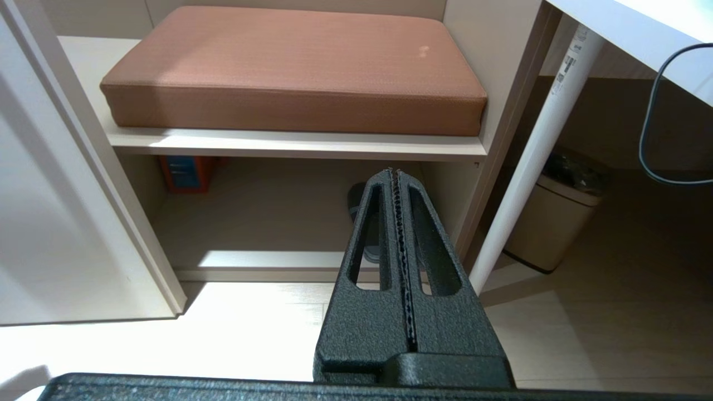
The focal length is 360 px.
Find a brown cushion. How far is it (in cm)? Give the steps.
Location: (238, 68)
Opposite edges: (116, 65), (474, 74)
Apparent size = √((474 - 116)² + (74 - 65)²) = 358 px
Actual size ≈ 66.0 cm
Depth = focal length · actual size / apparent size = 360 · 66.0 / 358 = 66.4 cm
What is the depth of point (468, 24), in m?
0.77
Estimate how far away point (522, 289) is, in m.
0.94
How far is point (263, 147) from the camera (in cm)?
64.1
